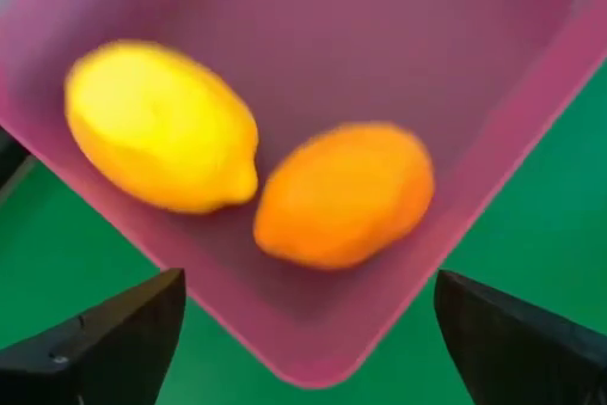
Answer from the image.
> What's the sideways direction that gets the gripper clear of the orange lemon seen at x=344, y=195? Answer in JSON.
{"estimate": "left"}
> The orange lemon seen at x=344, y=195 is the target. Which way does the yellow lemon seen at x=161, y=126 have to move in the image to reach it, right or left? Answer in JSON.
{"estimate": "right"}
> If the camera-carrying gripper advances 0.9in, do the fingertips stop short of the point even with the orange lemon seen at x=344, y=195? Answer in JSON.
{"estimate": true}
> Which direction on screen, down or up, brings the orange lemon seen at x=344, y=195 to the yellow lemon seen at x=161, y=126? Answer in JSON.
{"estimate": "up"}
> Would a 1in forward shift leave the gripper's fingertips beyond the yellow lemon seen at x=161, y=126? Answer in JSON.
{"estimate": false}
